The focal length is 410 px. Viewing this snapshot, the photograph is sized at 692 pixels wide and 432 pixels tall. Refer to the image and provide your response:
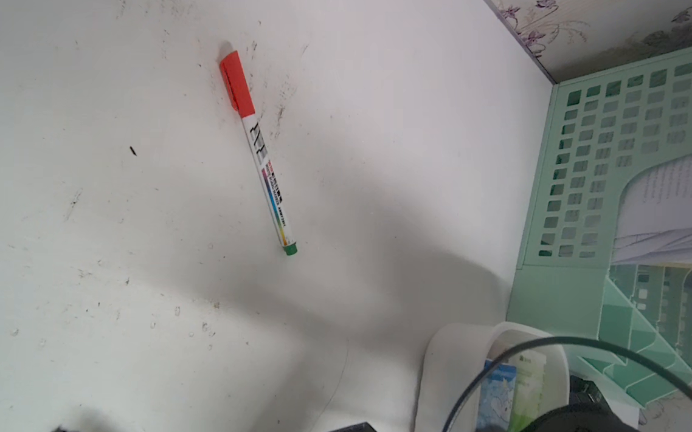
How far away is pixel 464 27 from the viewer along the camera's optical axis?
0.481 metres

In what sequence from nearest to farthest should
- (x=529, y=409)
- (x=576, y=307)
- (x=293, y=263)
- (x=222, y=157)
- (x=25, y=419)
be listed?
(x=25, y=419) < (x=222, y=157) < (x=293, y=263) < (x=529, y=409) < (x=576, y=307)

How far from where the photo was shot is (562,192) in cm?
54.5

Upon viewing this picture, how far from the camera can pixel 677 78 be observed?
51.7 centimetres

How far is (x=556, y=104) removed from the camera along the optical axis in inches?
23.70

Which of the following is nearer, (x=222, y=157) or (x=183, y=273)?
(x=183, y=273)

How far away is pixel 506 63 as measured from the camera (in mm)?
537

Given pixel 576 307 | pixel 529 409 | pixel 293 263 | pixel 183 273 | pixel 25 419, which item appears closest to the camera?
pixel 25 419

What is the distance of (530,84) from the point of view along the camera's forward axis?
576mm

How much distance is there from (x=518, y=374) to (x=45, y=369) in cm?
37.7

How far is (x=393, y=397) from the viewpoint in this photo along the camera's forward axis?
1.261ft

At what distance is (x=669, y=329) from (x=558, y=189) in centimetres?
25.7

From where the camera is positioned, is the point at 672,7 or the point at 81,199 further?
the point at 672,7

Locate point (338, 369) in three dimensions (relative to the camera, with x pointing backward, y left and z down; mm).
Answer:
(-341, 9, 118)

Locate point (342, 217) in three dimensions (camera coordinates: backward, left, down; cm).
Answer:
(-34.9, 0.6, 0.2)

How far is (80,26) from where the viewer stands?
0.718ft

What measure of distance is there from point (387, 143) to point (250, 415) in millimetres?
245

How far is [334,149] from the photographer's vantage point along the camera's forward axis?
0.346 m

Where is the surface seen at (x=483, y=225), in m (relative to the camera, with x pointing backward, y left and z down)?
(-0.492, -0.148, 0.010)

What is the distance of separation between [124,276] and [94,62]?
12.2 centimetres

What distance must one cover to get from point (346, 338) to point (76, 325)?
207 millimetres

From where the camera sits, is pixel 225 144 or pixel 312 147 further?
pixel 312 147

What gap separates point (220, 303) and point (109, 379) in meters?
0.080
